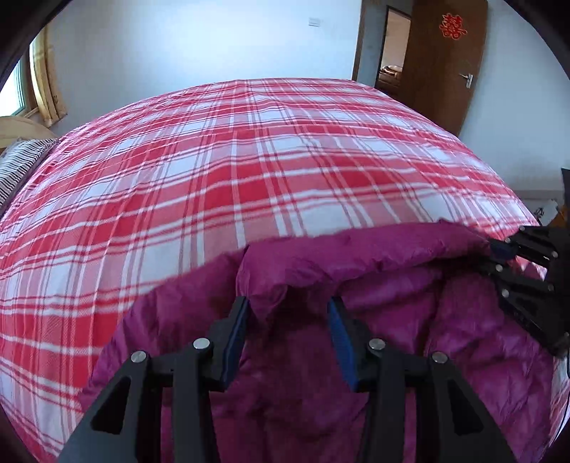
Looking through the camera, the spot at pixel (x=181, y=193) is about 22.3 cm away.
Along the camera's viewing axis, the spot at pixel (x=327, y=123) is 38.7 cm out.
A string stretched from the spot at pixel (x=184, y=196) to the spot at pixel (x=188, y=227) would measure 5.2 cm.
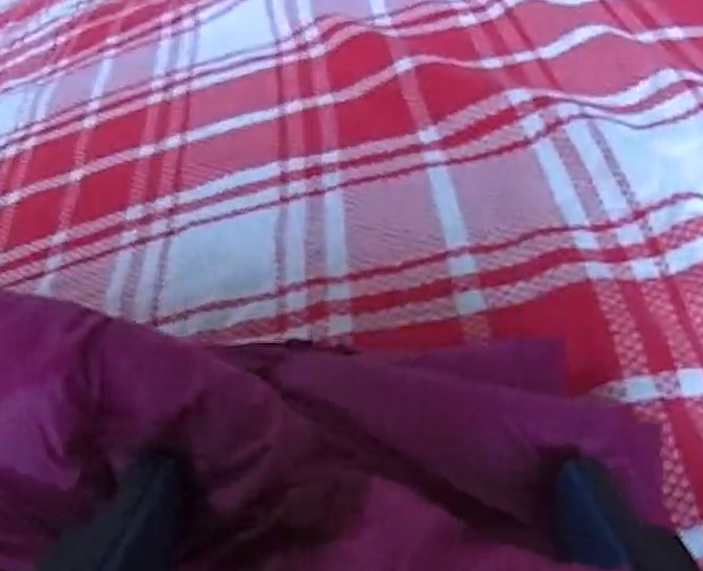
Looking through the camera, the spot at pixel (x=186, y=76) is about 31.7 cm away.
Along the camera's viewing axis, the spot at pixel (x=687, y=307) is 15.6 cm out.
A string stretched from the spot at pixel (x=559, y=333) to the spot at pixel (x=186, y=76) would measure 24.2 cm.
